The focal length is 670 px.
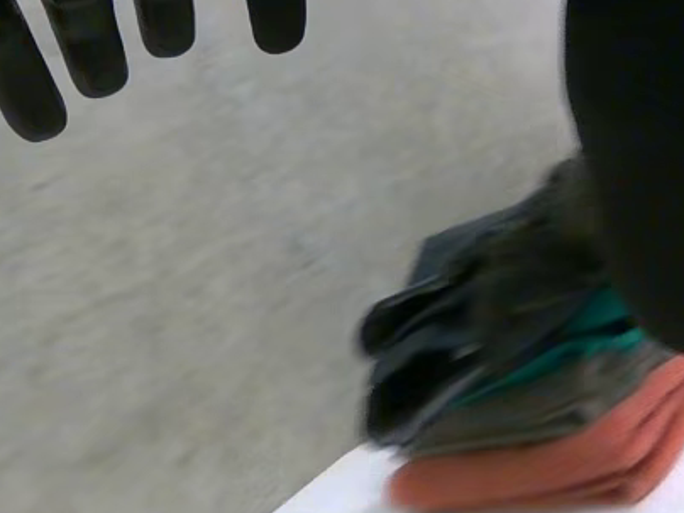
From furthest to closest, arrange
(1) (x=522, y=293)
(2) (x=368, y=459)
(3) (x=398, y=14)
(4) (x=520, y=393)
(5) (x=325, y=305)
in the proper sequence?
(3) (x=398, y=14)
(5) (x=325, y=305)
(2) (x=368, y=459)
(4) (x=520, y=393)
(1) (x=522, y=293)

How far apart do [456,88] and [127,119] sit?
2.425 feet

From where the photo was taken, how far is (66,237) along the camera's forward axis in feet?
2.304

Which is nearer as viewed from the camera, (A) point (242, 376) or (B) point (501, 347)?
(B) point (501, 347)

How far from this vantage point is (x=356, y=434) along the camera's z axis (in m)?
0.882

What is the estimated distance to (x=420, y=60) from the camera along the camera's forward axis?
1.282 m

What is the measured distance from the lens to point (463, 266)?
43.6cm

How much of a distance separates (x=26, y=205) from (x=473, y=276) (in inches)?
19.46

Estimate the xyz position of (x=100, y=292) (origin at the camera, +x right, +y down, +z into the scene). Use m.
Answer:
(-0.264, 0.039, 0.709)

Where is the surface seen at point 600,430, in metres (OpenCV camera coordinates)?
(0.159, 0.108, 0.422)

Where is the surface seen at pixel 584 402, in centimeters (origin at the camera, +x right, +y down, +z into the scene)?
(15.5, 9.4, 43.8)

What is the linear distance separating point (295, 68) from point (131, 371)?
556 mm

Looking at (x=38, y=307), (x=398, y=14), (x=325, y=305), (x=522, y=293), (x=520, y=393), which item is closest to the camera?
(x=522, y=293)

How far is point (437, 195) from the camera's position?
3.869ft

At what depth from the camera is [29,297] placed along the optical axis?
2.148 feet

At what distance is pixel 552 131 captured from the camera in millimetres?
1558

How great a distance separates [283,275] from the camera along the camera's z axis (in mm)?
890

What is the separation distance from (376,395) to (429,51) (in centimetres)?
100.0

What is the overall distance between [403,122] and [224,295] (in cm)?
52.6

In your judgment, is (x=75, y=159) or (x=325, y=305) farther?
(x=325, y=305)

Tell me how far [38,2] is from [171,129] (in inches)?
8.38

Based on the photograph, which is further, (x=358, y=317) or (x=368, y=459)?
(x=358, y=317)

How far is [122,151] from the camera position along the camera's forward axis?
78.5 cm
